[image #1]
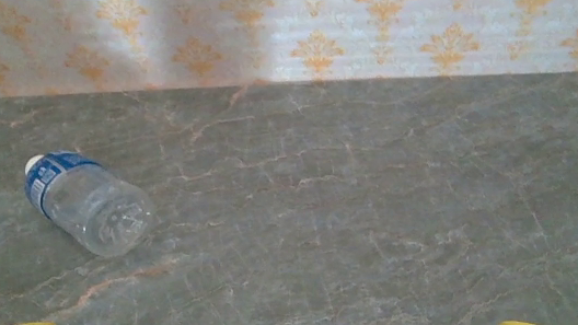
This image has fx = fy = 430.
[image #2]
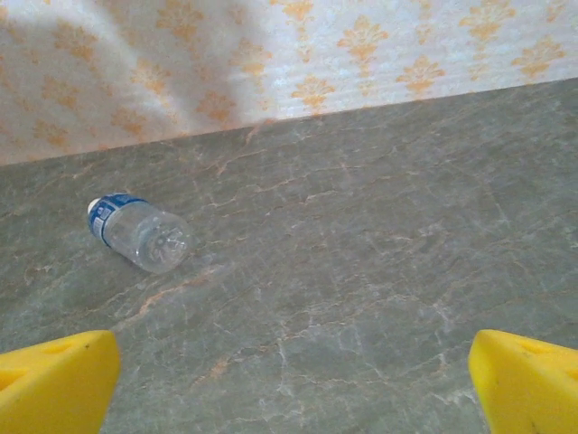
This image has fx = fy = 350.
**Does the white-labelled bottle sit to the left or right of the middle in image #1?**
Left

